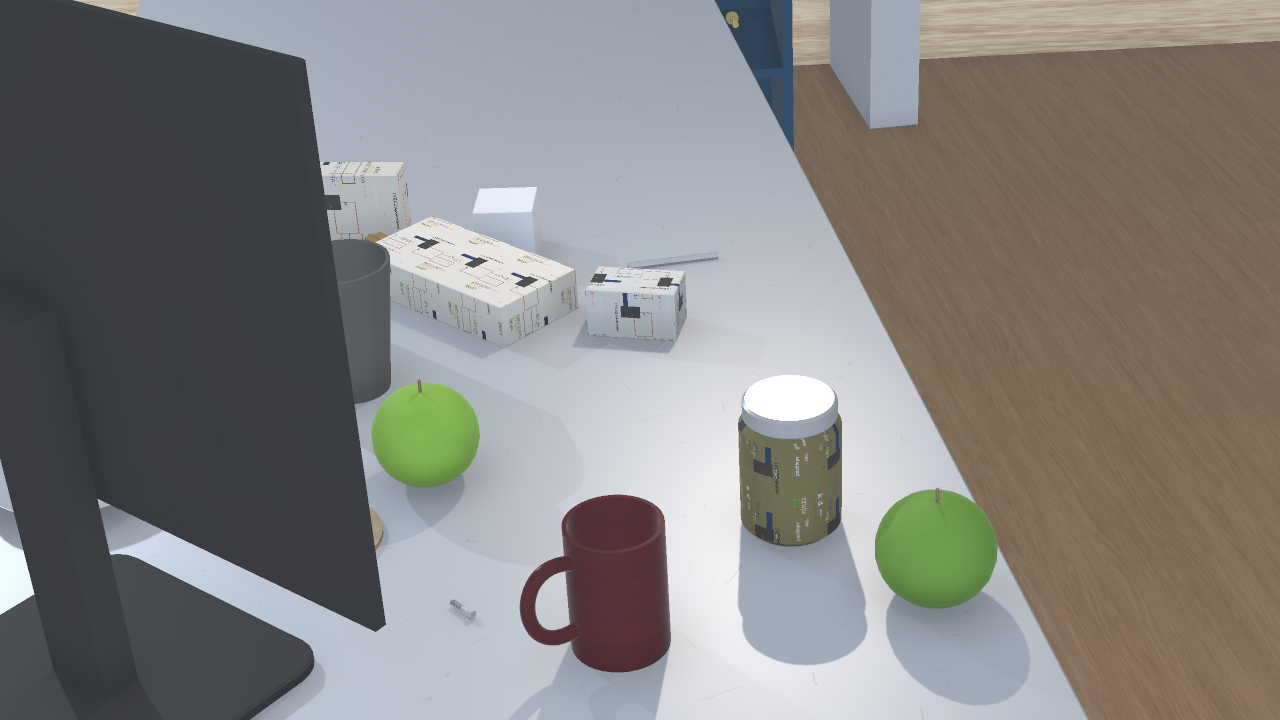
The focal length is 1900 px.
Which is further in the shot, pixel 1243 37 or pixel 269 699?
pixel 1243 37

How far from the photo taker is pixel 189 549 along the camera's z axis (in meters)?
1.366

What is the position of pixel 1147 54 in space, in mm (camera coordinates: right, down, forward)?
(1081, -651, 4041)

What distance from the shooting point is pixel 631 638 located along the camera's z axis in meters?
1.207

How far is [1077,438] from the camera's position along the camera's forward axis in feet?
8.927

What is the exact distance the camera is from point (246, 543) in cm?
107.1

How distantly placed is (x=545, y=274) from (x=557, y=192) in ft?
0.862

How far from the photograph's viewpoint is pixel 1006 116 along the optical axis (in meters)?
3.780

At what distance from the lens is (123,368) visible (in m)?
1.074

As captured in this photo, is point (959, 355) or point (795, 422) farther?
point (959, 355)

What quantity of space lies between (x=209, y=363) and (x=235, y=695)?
11.10 inches

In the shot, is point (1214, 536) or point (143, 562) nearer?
point (143, 562)

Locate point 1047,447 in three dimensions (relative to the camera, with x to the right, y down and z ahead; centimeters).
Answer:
(58.1, 12.5, 270.4)

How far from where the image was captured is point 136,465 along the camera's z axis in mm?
1110

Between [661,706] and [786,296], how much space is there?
0.560 meters

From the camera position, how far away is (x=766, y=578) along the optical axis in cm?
130.0

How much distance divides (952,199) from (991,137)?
0.990 ft
